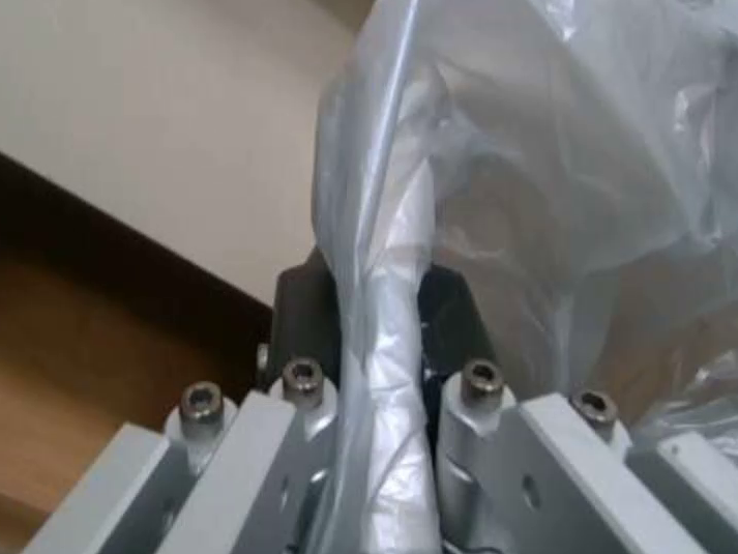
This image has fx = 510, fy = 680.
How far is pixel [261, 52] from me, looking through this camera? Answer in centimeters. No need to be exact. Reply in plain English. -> I'd estimate 23 cm.
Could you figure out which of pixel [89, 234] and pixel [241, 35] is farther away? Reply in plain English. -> Farther: pixel [89, 234]
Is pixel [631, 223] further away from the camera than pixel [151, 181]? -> No
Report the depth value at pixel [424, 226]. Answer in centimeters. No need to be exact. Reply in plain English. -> 12 cm.
